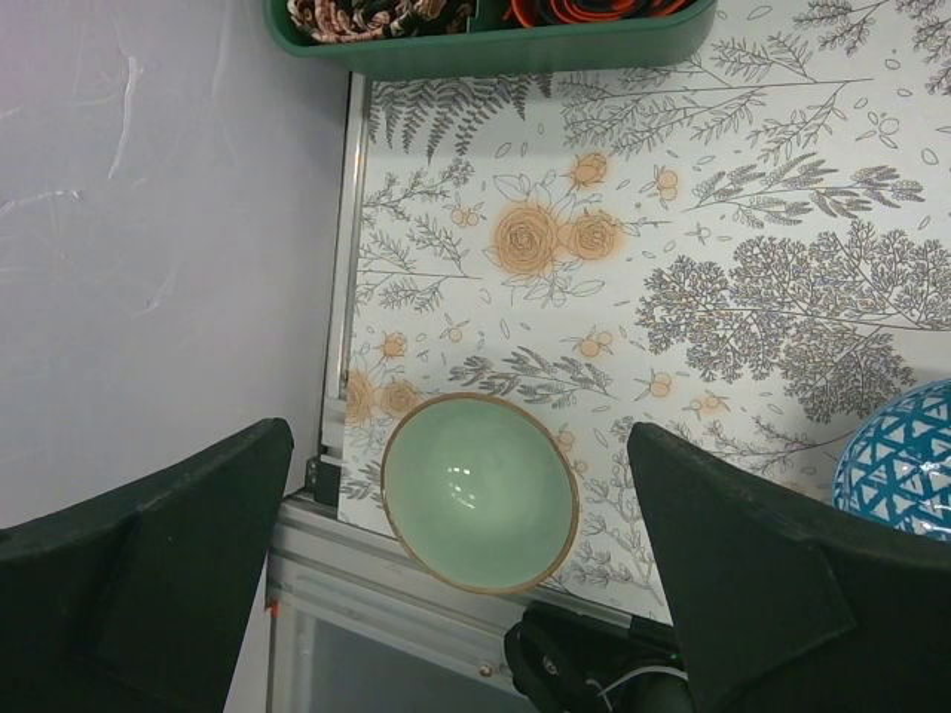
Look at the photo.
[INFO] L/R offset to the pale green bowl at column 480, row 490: 12 mm right.
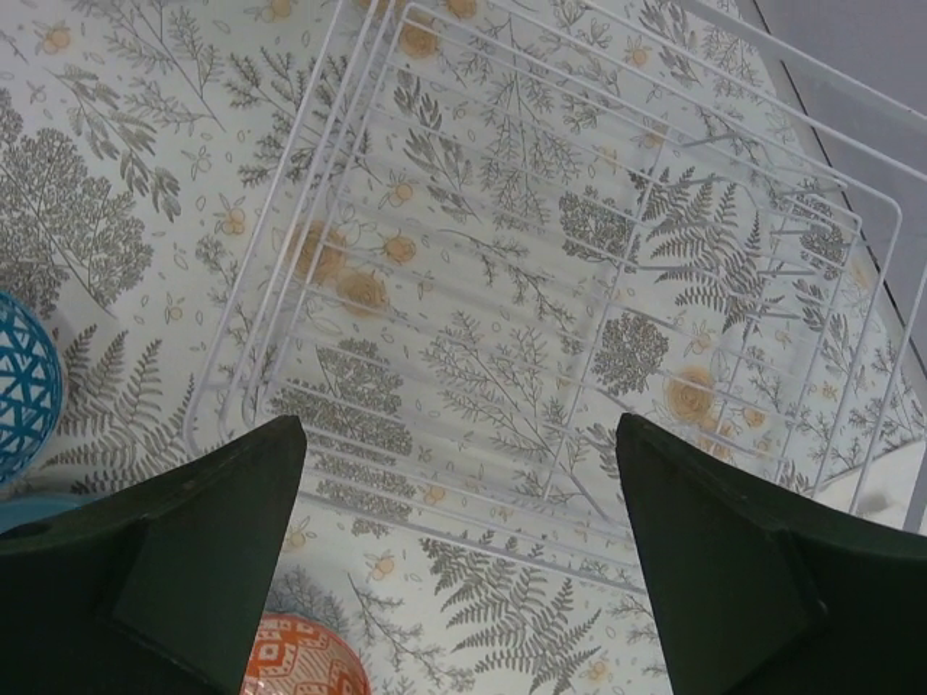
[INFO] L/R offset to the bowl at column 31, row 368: 214 mm left.
